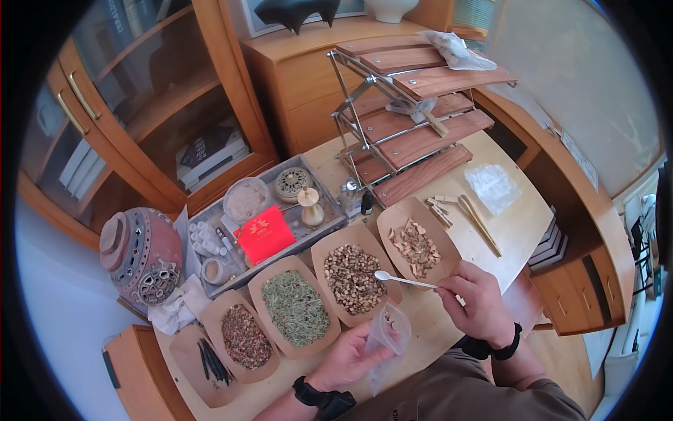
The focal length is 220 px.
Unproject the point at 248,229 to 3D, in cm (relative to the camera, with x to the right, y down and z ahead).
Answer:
(-16.8, 2.2, 35.3)

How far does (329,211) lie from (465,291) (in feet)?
0.955

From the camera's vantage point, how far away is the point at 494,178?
0.453 m

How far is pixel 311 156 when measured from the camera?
49.6 cm

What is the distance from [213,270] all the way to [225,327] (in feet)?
0.380

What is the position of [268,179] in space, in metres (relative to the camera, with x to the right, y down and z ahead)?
(-0.161, -0.078, 0.434)

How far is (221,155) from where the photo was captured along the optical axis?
0.595 metres

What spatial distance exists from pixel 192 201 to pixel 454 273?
29.37 inches

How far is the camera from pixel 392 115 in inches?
13.61

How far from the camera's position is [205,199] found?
621 millimetres

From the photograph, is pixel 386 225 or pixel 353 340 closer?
pixel 353 340

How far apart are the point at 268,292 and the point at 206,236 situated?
16.7 cm

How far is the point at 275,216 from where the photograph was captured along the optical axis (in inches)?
14.57

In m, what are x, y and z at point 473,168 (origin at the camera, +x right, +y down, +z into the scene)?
(0.327, -0.123, 0.469)

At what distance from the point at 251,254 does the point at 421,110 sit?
39.2 centimetres

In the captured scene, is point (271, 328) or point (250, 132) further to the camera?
point (250, 132)

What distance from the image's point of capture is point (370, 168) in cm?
44.1

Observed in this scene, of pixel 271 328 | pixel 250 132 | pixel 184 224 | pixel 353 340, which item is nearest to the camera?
pixel 353 340

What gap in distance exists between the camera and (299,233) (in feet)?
1.354

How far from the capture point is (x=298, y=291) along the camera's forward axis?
0.359 m

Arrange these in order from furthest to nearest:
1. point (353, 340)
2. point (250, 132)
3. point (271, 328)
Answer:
point (250, 132) > point (271, 328) > point (353, 340)

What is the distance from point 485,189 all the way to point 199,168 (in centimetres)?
84.0
